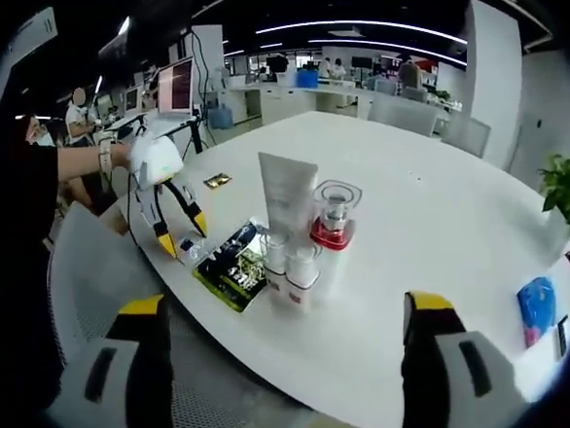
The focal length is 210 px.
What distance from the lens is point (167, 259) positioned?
31.8cm

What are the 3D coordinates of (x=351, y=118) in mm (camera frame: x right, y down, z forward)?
(375, -536, 1017)

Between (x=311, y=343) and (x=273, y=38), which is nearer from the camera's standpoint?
(x=311, y=343)

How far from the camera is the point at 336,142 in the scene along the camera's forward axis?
27.69 inches

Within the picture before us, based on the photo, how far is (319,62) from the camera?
14.721 feet

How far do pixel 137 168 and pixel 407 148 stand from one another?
2.762 ft

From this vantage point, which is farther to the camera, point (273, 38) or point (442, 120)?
point (273, 38)

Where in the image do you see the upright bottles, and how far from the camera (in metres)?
(292, 236), 0.193 metres

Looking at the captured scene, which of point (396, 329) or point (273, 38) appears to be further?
point (273, 38)

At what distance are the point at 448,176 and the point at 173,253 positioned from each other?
2.540ft

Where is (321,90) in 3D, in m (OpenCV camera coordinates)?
(0.465, -1.561, 2.238)

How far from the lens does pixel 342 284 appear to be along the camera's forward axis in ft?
0.902

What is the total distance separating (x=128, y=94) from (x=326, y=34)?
525.2 cm

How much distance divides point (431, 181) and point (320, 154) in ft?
1.174

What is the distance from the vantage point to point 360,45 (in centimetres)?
370.1

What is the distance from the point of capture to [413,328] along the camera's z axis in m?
0.066

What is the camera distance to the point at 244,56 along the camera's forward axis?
14.551 feet

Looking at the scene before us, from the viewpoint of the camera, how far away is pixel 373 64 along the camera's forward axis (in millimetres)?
3657
